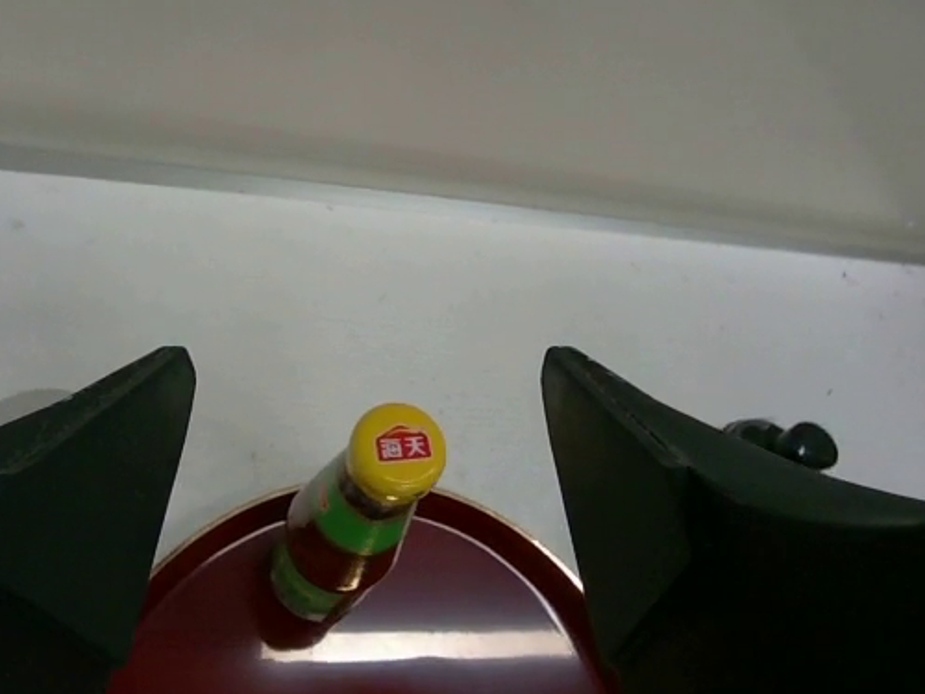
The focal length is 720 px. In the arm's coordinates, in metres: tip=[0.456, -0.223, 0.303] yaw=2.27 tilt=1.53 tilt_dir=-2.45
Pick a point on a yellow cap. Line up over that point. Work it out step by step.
Yellow cap: pixel (398, 454)
Going straight down, the gripper lands at: (233, 635)
Offset right in the picture ≈ 0.034 m
Offset up in the picture ≈ 0.022 m
Picture right, in the arm's axes = (cos(yaw), sin(yaw)) = (cos(2.27), sin(2.27)) = (-0.644, 0.765)
Picture up, in the arm's axes = (-sin(yaw), cos(yaw)) = (-0.765, -0.644)
Move = offset right × picture right + offset up × picture up = 0.034 × (-0.644, 0.765) + 0.022 × (-0.765, -0.644) = (-0.039, 0.012) m
Goal = tip + move = (0.456, -0.223) + (-0.039, 0.012) = (0.417, -0.211) m
Distance to move = √((-0.039)² + 0.012²) = 0.041 m
Already lined up (within 0.02 m)? 0.041 ≥ 0.02, so no
